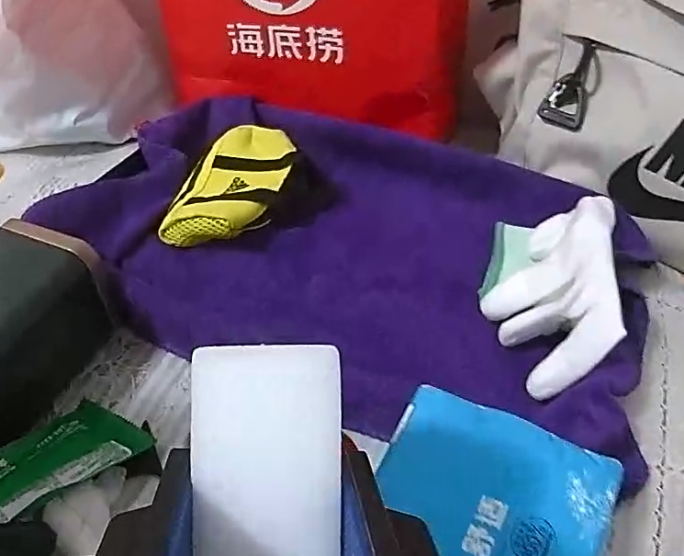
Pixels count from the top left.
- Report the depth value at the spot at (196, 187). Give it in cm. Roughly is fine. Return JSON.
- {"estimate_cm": 38}
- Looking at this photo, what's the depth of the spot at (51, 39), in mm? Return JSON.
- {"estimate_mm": 382}
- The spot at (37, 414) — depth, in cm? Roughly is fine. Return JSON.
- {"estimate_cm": 25}
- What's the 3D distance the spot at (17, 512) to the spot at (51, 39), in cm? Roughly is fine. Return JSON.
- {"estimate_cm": 36}
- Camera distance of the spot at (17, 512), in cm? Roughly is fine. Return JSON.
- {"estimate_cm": 19}
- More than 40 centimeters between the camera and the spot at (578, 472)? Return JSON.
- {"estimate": false}
